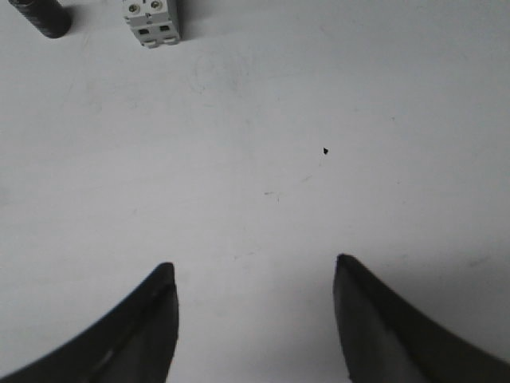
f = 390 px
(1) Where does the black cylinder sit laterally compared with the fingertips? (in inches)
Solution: Left: 6.9 inches.
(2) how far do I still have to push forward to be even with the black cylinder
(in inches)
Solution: 10.0 inches.
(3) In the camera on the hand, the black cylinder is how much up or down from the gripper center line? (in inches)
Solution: Up: 3.3 inches.
